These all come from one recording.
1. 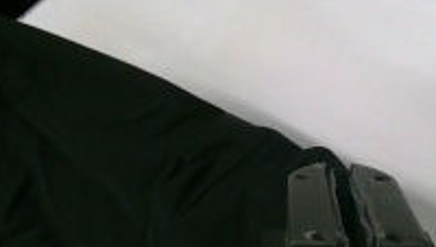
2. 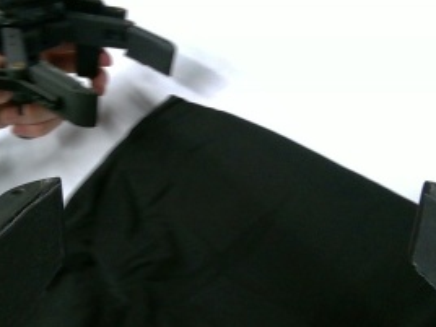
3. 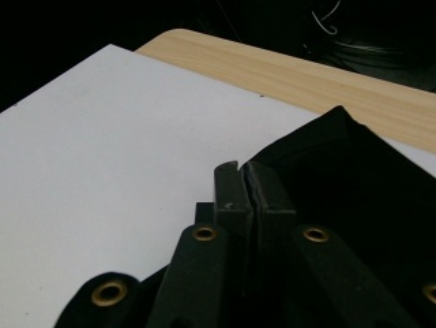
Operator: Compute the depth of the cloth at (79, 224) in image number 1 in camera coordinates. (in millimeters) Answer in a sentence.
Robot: From where the picture was taken, the cloth at (79, 224) in image number 1 is about 206 millimeters away.
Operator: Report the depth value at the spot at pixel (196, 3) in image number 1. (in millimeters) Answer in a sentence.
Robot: The camera is separated from the spot at pixel (196, 3) in image number 1 by 360 millimeters.
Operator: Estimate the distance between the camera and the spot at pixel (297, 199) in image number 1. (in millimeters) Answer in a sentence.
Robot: The distance between the lens and the spot at pixel (297, 199) in image number 1 is 89 millimeters.
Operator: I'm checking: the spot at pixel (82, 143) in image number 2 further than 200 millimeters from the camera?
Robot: Yep.
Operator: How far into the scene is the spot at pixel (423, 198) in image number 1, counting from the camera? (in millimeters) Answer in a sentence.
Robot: From the lens, the spot at pixel (423, 198) in image number 1 is about 168 millimeters away.
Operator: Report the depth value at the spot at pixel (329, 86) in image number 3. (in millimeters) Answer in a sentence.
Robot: The distance from the camera to the spot at pixel (329, 86) in image number 3 is 281 millimeters.
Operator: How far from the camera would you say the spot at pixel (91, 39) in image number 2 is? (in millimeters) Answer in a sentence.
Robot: The distance from the camera to the spot at pixel (91, 39) in image number 2 comes out to 248 millimeters.
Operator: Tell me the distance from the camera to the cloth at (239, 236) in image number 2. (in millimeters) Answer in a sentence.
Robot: The distance between the lens and the cloth at (239, 236) in image number 2 is 193 millimeters.
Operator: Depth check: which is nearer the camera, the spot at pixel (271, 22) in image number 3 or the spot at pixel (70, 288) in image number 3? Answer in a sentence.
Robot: Between the spot at pixel (271, 22) in image number 3 and the spot at pixel (70, 288) in image number 3, the one closer to the camera is the spot at pixel (70, 288) in image number 3.
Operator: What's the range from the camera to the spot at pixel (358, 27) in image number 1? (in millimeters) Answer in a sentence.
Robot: Relative to the camera, the spot at pixel (358, 27) in image number 1 sits at a depth of 250 millimeters.
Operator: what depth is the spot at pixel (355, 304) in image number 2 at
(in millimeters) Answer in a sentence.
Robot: The spot at pixel (355, 304) in image number 2 sits 153 millimeters from the camera.
